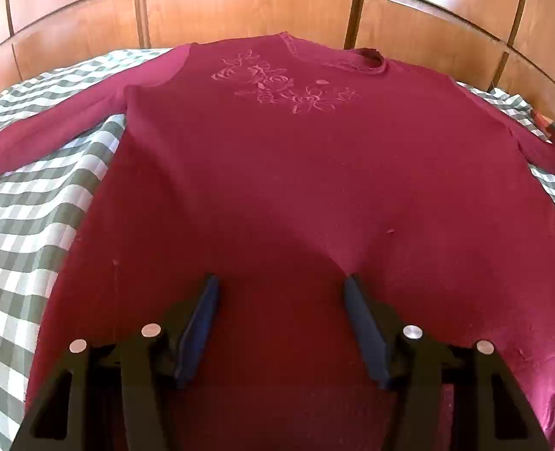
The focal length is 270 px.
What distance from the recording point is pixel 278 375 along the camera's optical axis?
0.292ft

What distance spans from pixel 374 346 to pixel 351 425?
3.5 centimetres

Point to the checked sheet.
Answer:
[1, 238]

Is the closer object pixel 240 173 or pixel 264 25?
pixel 240 173

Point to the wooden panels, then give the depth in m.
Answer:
[246, 10], 0.337 m

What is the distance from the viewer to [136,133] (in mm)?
163

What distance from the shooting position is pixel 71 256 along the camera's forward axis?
0.345 feet

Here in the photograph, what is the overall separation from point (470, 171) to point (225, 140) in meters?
0.191

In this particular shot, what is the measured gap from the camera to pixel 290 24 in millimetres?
364

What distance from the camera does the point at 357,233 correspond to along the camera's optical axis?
13.2cm

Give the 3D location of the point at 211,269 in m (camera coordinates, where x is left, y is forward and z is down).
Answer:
(0.030, 0.117, 0.020)

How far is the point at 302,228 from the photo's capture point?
131 millimetres

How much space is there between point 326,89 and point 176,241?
0.617 ft

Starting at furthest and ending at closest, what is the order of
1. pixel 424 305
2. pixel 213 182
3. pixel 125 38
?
pixel 125 38 → pixel 213 182 → pixel 424 305

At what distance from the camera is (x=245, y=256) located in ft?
0.401

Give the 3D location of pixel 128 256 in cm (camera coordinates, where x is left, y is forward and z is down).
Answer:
(7.1, 11.2, 1.5)

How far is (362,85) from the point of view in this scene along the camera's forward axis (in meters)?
0.232

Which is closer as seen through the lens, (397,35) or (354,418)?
(354,418)

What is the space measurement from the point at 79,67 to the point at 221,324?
49.3 centimetres
